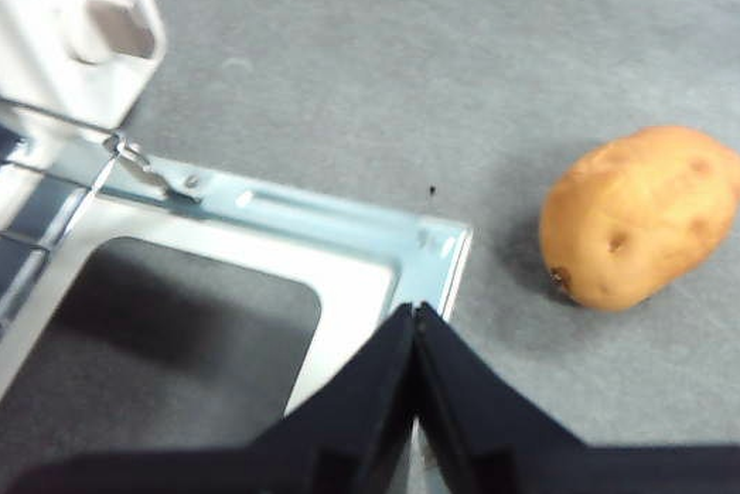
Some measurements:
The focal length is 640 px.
- After img = np.fliplr(img), which side of the knobs is the potato on, right or left?
- Left.
- Which side of the potato, right or left in the image, would need padding to protect it from a sideways knock against the knobs?
- Left.
